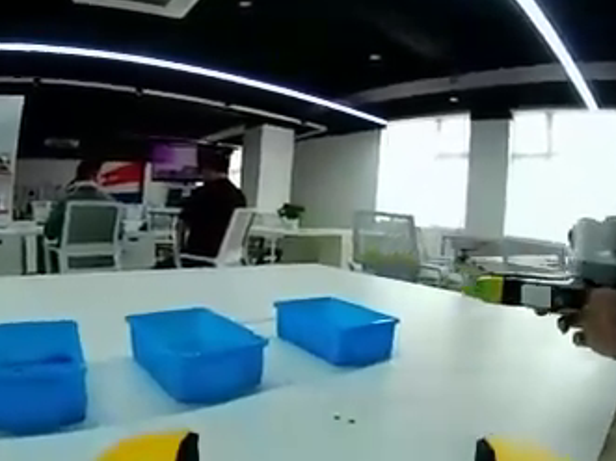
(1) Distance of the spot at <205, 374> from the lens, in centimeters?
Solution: 37.1 cm.
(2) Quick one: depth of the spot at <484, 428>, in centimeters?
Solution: 32.4 cm.
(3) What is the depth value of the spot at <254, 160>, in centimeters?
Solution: 483.4 cm.
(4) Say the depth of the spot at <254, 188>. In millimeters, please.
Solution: 4805 mm.
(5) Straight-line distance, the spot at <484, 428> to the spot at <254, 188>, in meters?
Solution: 4.615 m.
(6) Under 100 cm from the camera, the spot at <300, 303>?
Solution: Yes.
